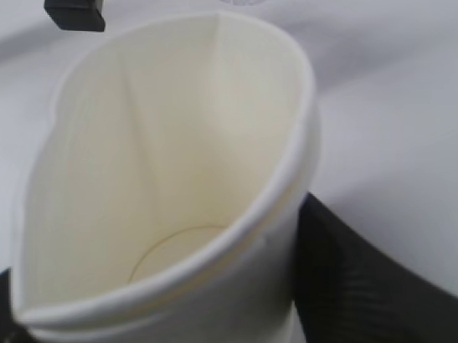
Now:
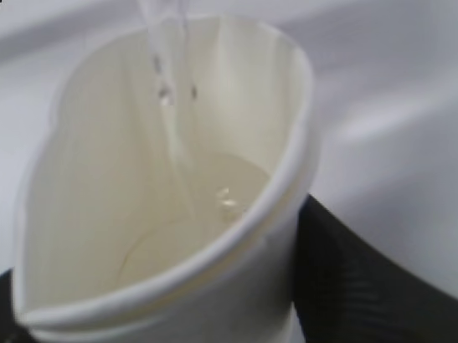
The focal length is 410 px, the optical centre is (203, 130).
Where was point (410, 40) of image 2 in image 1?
[361, 28]
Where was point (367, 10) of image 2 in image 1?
[320, 6]
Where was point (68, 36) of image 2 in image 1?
[34, 47]
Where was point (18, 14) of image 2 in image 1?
out of view
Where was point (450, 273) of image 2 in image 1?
[412, 219]
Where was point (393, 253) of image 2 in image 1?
[360, 208]
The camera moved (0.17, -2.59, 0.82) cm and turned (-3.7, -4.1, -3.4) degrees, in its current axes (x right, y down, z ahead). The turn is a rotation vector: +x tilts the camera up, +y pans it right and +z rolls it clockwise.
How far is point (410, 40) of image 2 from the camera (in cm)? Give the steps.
Match in image 1: (361, 28)
Lens distortion: small
Without the rotation = (361, 28) rotated by (3.7, 4.1, 3.4) degrees = (406, 7)
Shift in y = 7 - 40 = -33 px
Pixels from centre = 7 - 130 = -123 px
Depth = (focal length * move down - pixels from centre * move ahead) / shift = (410 * (-2.59) - (-123) * 0.82) / (-33) = (-1061.9 - (-100.86)) / (-33) = -961.04 / (-33) = 29.1 cm
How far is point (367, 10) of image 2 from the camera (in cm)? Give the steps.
Match in image 1: (320, 6)
Lens distortion: small
Without the rotation = (320, 6) rotated by (3.7, 4.1, 3.4) degrees = (364, -18)
Shift in y = -18 - 10 = -28 px
Pixels from centre = -18 - 130 = -148 px
Depth = (focal length * move down - pixels from centre * move ahead) / shift = (410 * (-2.59) - (-148) * 0.82) / (-28) = (-1061.9 - (-121.36)) / (-28) = -940.54 / (-28) = 33.6 cm
